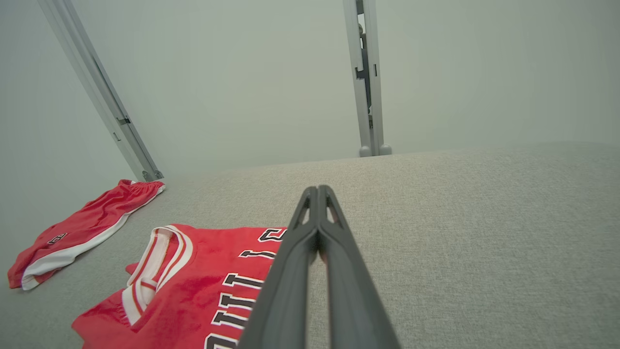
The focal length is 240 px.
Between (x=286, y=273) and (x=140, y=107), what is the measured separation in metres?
1.22

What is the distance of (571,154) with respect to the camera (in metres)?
0.35

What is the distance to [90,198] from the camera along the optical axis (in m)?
0.83

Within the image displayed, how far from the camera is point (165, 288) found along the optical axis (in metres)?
0.22

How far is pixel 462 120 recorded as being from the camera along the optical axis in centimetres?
73.0

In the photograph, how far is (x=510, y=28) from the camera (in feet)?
1.94

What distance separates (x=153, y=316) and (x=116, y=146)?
1.00m

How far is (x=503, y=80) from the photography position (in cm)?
65.3

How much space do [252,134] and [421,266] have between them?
0.82m

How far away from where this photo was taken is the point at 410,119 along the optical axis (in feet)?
2.52

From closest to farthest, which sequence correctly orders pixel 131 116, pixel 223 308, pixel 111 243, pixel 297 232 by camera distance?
1. pixel 297 232
2. pixel 223 308
3. pixel 111 243
4. pixel 131 116

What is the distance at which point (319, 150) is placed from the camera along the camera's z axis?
0.90m

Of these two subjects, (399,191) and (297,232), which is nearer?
(297,232)

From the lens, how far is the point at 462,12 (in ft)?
1.99

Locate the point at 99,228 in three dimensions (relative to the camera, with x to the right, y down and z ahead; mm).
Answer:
(-382, 99, 421)

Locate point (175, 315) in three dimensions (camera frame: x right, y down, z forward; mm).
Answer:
(-117, 123, 204)

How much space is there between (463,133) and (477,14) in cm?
32.3

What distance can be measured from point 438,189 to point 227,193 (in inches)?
14.10

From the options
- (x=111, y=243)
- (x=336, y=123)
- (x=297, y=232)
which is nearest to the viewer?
(x=297, y=232)

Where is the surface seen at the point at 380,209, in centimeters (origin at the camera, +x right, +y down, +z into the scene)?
(9.5, 4.8, 31.9)

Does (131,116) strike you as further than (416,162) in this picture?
Yes

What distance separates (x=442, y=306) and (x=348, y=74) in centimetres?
69.7

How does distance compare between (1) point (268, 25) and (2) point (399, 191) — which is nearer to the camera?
(2) point (399, 191)
